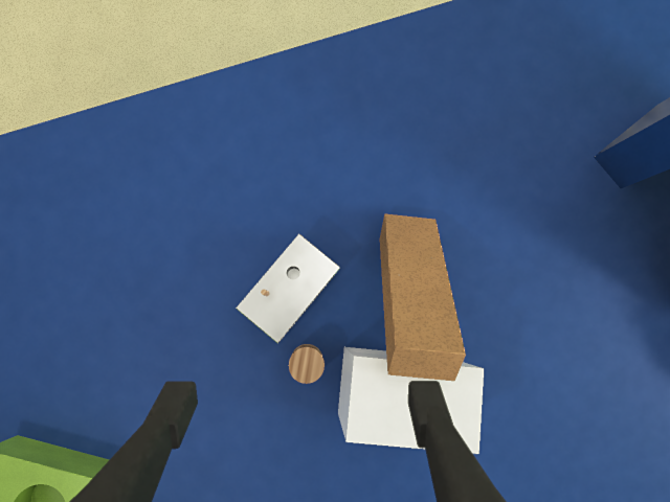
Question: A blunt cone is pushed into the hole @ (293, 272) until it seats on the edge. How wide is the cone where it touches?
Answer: 1.0 centimetres

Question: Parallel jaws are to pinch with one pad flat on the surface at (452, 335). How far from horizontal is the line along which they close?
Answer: 45 deg

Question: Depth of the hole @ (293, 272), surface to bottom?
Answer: 1.9 centimetres

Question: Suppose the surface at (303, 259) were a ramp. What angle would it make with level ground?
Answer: 0 deg

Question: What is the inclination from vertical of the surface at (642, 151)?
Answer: 0 deg

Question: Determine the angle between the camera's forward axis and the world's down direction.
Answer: 8 deg

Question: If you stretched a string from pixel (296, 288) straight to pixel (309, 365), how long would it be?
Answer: 5.5 centimetres

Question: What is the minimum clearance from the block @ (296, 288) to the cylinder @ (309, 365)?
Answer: 1.3 centimetres

